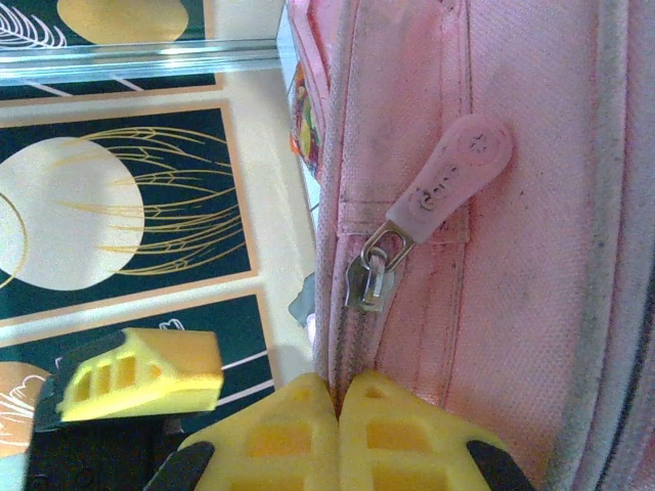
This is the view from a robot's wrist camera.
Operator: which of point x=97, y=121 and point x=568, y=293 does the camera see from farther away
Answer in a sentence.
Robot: For point x=97, y=121 versus point x=568, y=293, the deeper object is point x=97, y=121.
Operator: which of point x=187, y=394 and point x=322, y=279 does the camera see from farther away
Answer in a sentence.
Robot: For point x=187, y=394 versus point x=322, y=279, the deeper object is point x=187, y=394.
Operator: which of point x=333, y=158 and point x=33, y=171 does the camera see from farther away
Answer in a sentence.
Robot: For point x=333, y=158 versus point x=33, y=171, the deeper object is point x=33, y=171.
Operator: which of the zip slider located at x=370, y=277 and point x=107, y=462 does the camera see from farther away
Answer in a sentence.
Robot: For the zip slider located at x=370, y=277 versus point x=107, y=462, the deeper object is point x=107, y=462.
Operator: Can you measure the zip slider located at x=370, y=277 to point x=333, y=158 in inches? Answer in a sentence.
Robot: Between the zip slider located at x=370, y=277 and point x=333, y=158, the distance is 1.1 in.
